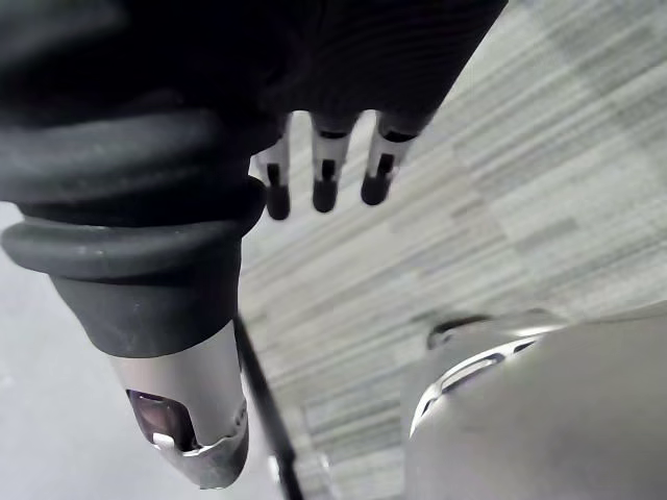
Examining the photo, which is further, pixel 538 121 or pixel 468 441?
pixel 538 121

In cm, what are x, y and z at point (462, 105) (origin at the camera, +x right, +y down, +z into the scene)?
(25.2, -28.8, 58.4)

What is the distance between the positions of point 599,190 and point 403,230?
0.306 metres

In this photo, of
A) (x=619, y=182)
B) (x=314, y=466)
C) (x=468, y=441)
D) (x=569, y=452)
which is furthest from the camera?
(x=314, y=466)

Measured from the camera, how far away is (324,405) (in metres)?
0.644

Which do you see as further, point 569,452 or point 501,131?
point 501,131

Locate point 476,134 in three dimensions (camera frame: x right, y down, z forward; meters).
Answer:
(0.273, -0.229, 0.570)

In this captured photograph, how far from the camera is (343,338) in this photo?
2.098 ft

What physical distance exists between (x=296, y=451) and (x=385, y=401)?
0.228m

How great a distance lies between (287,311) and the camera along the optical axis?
697mm

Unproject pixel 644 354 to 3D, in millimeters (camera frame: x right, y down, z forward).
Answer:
(166, 49, 162)

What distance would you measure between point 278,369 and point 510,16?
81.9 cm

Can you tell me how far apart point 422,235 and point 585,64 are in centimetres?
37.7

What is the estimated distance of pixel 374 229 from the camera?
63.2 cm

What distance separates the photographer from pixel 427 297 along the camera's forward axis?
0.581 meters

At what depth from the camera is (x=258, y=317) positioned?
0.725 m

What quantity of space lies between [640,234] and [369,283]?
0.424 metres

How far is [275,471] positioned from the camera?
0.621 meters

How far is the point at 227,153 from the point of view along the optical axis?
1.62 inches

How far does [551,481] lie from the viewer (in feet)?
0.414

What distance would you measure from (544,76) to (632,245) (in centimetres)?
31.0

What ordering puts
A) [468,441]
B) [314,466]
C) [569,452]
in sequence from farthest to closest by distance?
[314,466] → [468,441] → [569,452]
